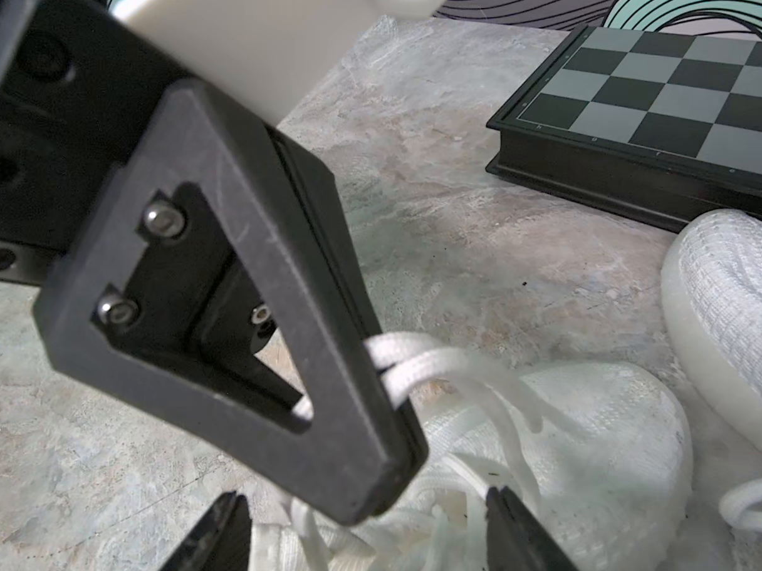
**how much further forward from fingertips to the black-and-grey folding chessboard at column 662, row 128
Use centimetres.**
20.7 centimetres

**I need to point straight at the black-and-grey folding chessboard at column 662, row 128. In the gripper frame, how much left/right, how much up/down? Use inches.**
right: 7.3 inches, up: 1.8 inches

